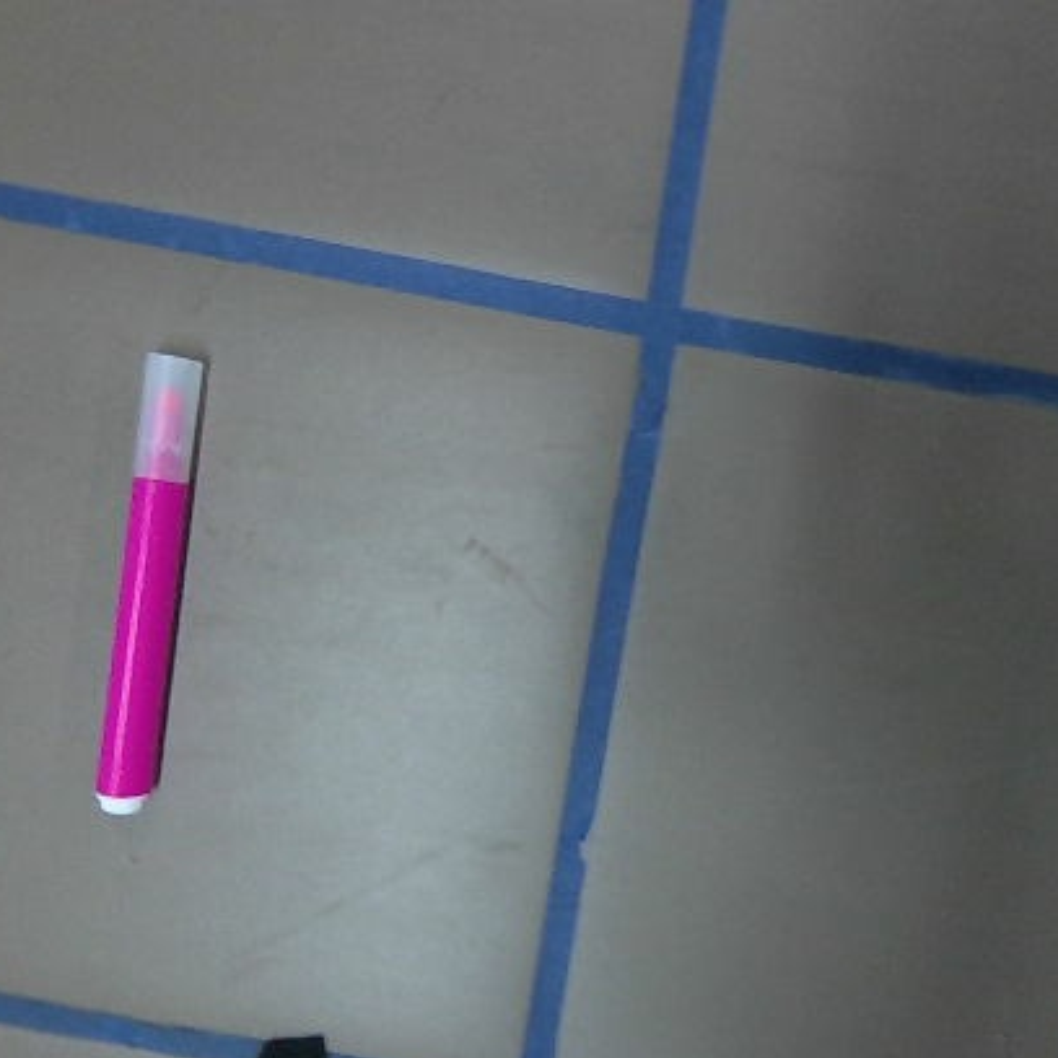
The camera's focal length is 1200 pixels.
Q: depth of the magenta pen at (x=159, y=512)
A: 13.5 in
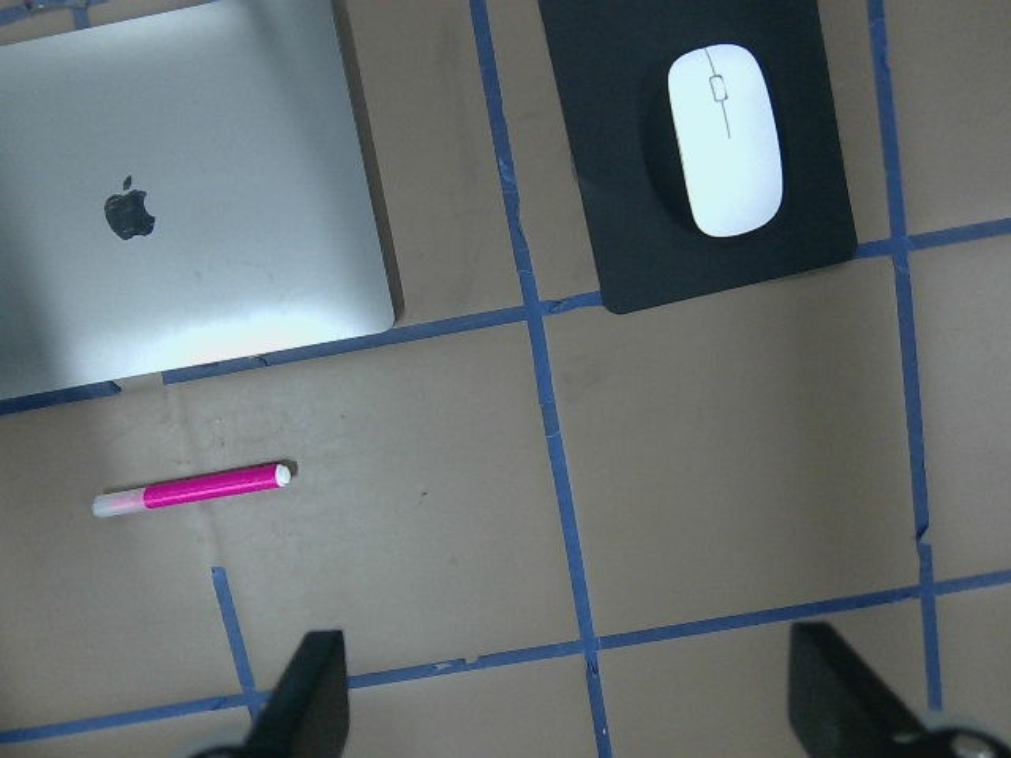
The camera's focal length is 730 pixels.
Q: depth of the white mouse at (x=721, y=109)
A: 17.2 in
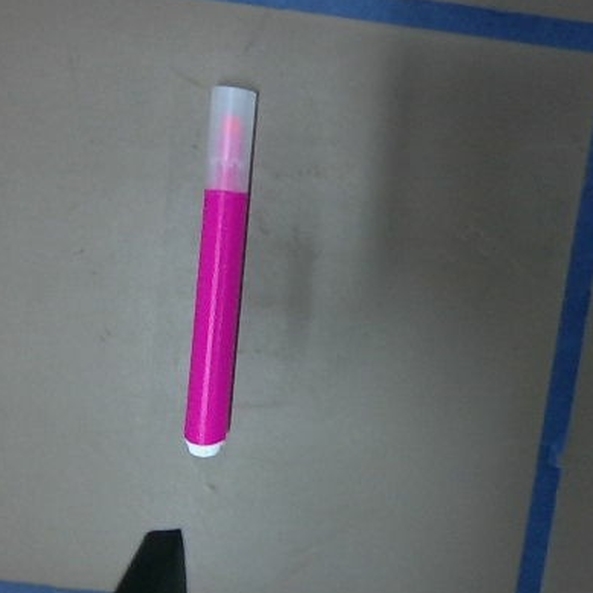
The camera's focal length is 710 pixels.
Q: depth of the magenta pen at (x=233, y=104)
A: 9.8 in
